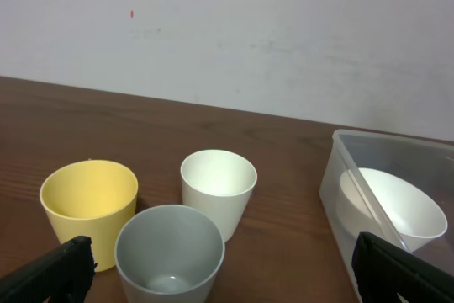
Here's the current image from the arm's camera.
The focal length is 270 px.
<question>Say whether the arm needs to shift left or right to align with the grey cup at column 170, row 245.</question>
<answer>left</answer>
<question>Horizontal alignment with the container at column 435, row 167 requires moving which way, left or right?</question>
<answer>right</answer>
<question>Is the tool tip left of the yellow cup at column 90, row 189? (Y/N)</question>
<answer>N</answer>
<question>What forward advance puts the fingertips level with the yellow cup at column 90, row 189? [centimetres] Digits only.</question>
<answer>15.4</answer>
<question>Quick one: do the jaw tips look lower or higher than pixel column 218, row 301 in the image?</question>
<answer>higher</answer>
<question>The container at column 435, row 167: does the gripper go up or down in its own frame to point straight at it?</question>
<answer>down</answer>
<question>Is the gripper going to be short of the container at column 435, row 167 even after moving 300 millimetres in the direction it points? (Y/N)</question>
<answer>N</answer>
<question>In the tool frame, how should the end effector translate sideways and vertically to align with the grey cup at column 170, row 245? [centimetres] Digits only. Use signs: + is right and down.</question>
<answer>(-4.2, 10.8)</answer>
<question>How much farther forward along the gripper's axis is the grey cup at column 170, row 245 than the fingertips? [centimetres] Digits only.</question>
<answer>10.9</answer>
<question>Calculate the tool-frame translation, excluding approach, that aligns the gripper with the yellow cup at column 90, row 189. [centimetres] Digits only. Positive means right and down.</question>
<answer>(-12.7, 8.0)</answer>
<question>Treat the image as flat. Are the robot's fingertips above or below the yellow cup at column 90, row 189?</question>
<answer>below</answer>
